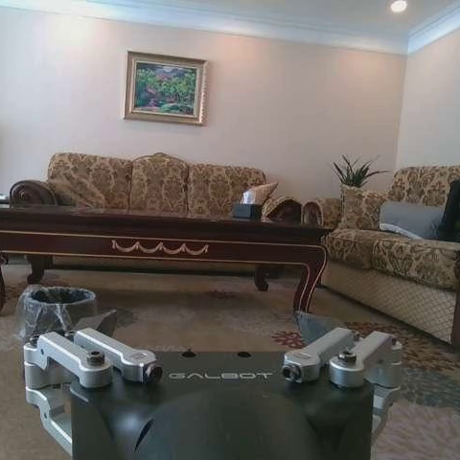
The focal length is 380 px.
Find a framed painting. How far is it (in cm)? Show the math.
Location: (167, 85)
Opposite edges: (127, 85), (205, 91)
Apparent size = sqrt((205 - 127)**2 + (91 - 85)**2) = 78 px
Actual size ~ 77.5 cm
Distance = focal length * actual size / apparent size = 380 * 77.5 / 78 = 377.6 cm
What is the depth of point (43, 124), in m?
3.602
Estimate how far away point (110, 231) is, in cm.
173.1
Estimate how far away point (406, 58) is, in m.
4.026
